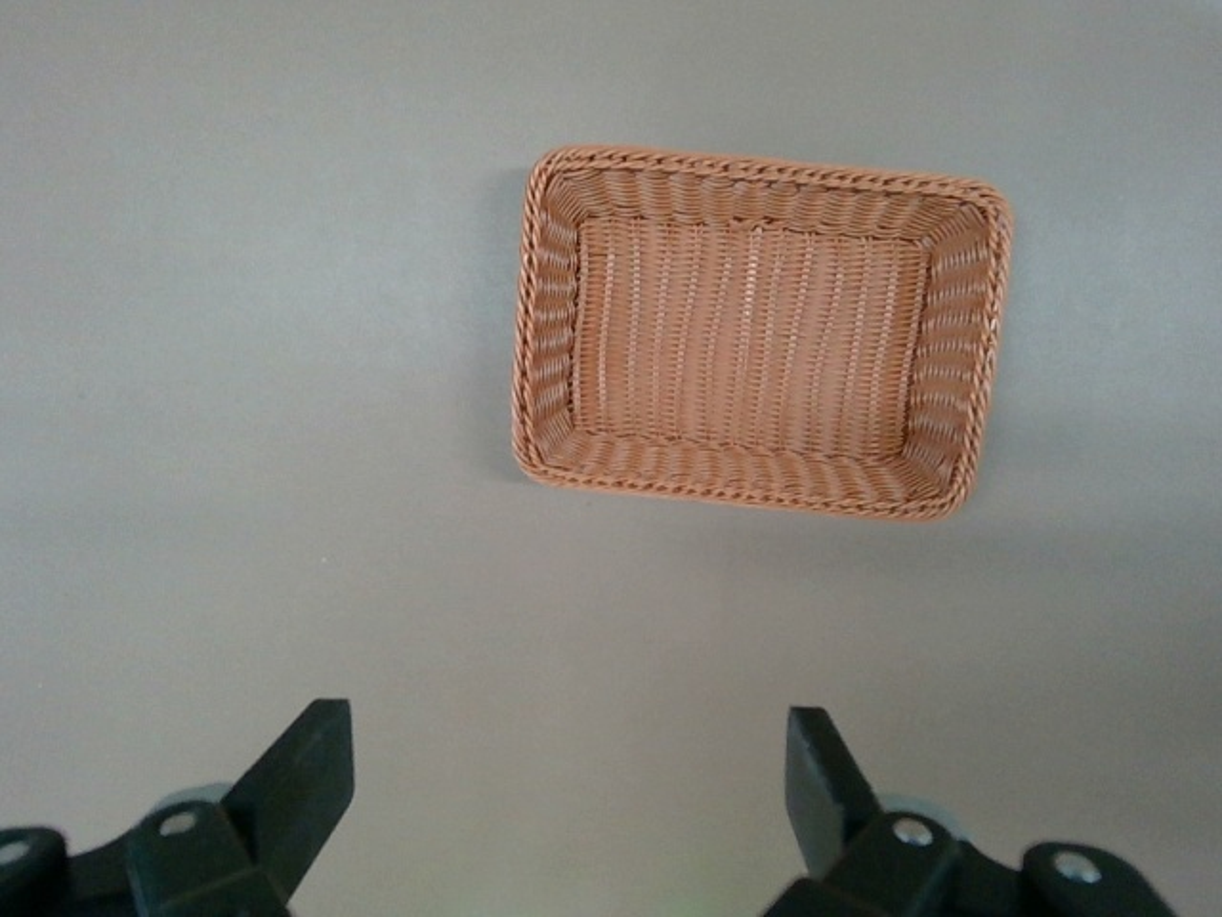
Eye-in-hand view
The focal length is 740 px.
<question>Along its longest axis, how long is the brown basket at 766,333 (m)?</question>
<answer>around 0.346 meters</answer>
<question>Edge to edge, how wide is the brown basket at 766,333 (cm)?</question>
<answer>around 24.3 centimeters</answer>
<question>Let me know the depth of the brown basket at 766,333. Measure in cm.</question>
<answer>around 59.3 centimeters</answer>
